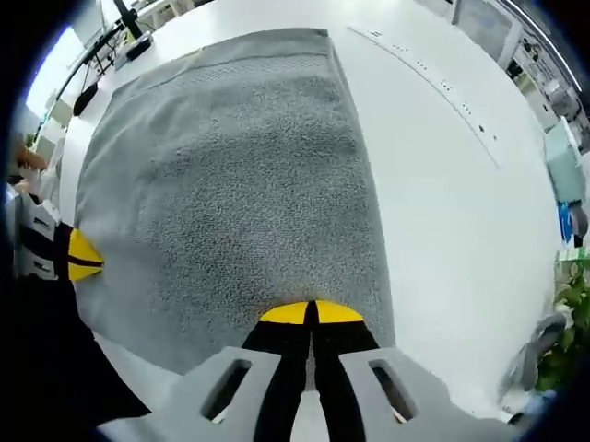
Verify: the point at (326, 216) has smaller depth from the camera than the point at (302, 52).
yes

How far do you reckon the point at (359, 273) is from the point at (302, 52)? Roughly is fine. Say it as you would aloud.
two hundred twenty-seven millimetres

Distance of the point at (451, 318) from the lens? Roughly is fine. Say it as you would aloud.
one hundred eighteen millimetres

What is the true 3D distance from the point at (326, 216) to the point at (440, 263)? Roughly is fine. Say it as you would aloud.
one hundred two millimetres

What's the range from the camera to the point at (440, 263)? Roughly is fine. Say it as you would aloud.
one hundred twenty-six millimetres

